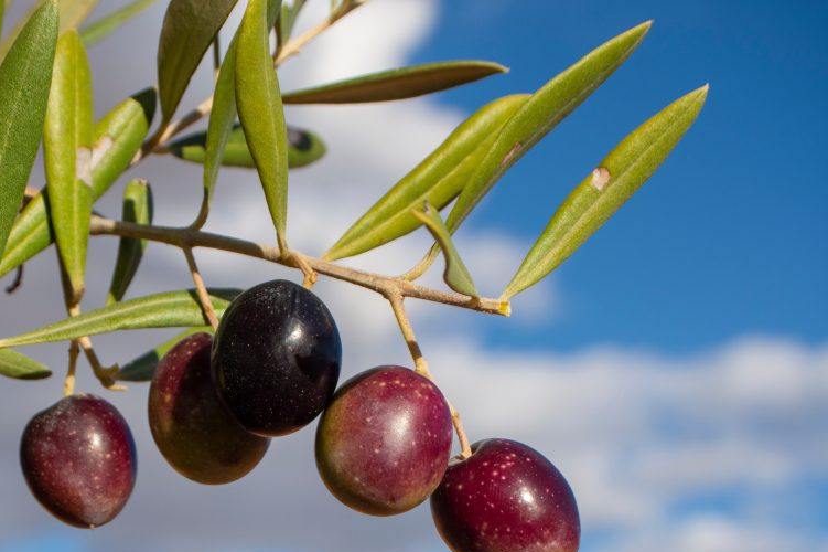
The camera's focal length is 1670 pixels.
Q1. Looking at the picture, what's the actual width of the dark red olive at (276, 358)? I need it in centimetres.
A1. 1.8 centimetres

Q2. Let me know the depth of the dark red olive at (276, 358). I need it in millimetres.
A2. 228 millimetres

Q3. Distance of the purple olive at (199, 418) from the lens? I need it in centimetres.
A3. 24.8 centimetres

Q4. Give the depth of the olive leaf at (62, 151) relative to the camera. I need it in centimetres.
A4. 26.2 centimetres

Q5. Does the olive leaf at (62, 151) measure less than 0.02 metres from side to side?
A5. yes

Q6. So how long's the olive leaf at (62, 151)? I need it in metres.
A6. 0.042 metres

